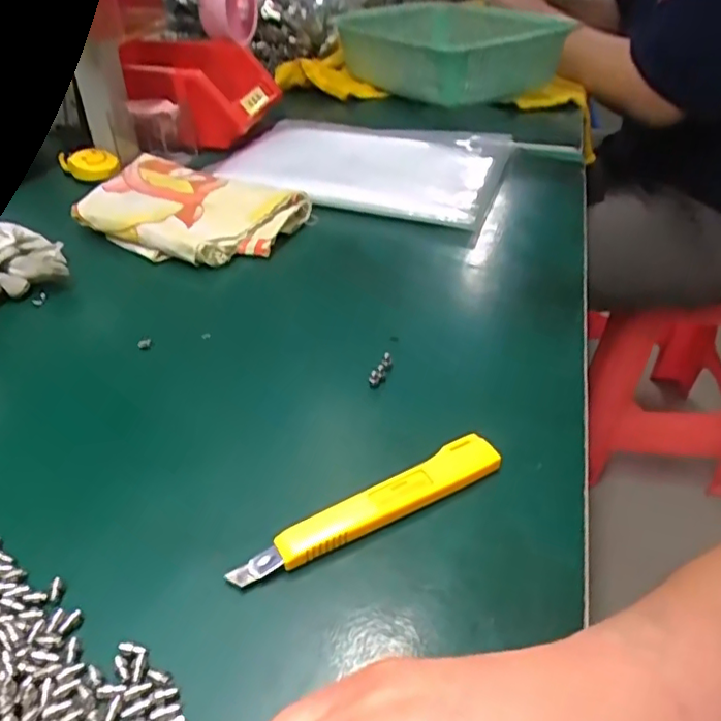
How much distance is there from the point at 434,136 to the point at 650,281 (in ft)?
1.481

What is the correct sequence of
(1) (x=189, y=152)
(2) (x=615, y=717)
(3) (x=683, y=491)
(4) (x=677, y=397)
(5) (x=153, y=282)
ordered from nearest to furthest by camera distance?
(2) (x=615, y=717) → (5) (x=153, y=282) → (1) (x=189, y=152) → (3) (x=683, y=491) → (4) (x=677, y=397)

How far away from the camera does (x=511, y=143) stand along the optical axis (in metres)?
0.627

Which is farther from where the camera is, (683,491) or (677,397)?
(677,397)

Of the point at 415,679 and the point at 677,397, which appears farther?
the point at 677,397

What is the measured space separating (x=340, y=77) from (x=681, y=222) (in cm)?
54.4

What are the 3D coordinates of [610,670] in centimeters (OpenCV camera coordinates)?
(7.2, 8.9, 17.5)

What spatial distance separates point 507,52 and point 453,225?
0.346 metres

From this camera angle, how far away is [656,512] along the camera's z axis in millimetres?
1244

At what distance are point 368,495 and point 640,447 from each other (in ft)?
3.446

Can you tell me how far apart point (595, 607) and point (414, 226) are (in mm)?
1011

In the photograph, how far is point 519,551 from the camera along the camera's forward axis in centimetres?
26.7

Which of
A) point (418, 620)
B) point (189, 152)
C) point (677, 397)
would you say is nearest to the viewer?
point (418, 620)

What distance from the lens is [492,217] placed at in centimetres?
51.4

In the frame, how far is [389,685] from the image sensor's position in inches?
6.55

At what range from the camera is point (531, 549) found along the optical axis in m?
0.267

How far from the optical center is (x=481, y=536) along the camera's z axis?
272mm

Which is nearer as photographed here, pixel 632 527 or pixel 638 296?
pixel 638 296

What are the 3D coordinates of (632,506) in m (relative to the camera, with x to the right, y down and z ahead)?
(0.554, 0.297, 1.242)

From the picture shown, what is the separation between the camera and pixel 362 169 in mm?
599

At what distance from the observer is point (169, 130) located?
0.577m

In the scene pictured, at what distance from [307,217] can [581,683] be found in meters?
0.407

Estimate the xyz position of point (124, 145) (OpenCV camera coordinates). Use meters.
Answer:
(-0.239, -0.218, 0.618)
